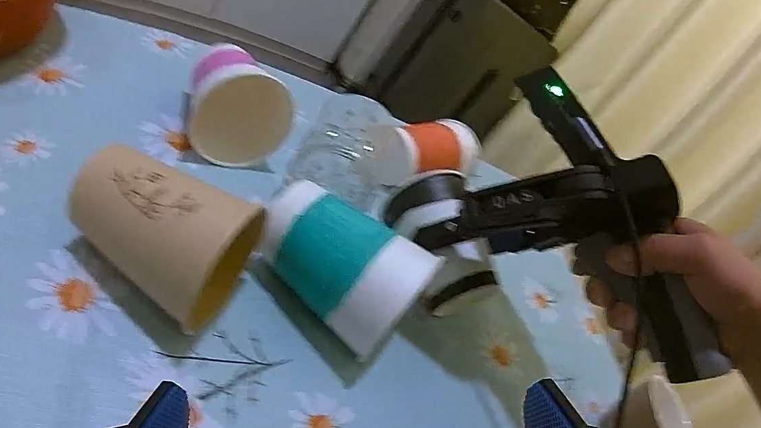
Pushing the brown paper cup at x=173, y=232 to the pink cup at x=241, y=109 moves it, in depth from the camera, farther
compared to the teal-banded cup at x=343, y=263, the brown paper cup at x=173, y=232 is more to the left in this shot.
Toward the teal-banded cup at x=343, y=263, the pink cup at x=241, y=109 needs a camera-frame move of 2.8 in to the right, 4.1 in down and 1.8 in back.
